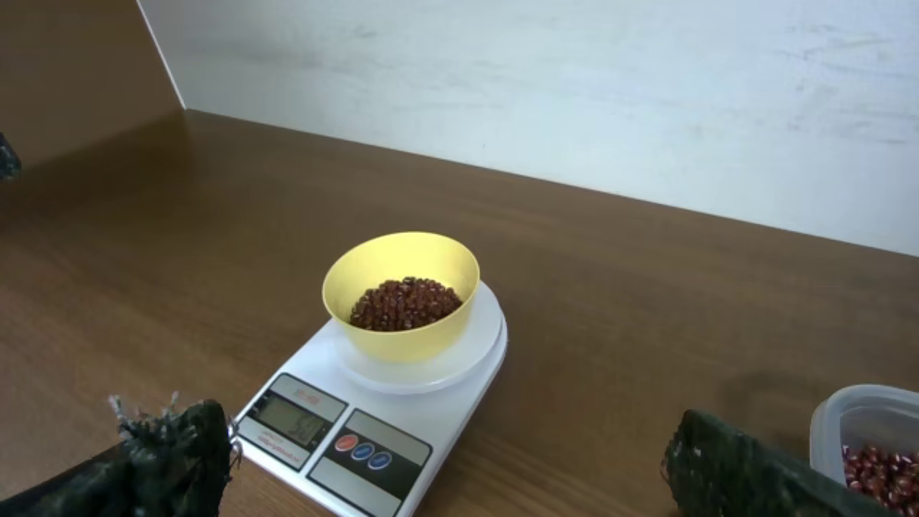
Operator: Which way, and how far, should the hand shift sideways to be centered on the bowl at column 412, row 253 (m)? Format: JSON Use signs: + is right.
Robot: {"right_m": -0.039}
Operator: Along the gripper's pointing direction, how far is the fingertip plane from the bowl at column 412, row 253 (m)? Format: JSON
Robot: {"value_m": 0.299}
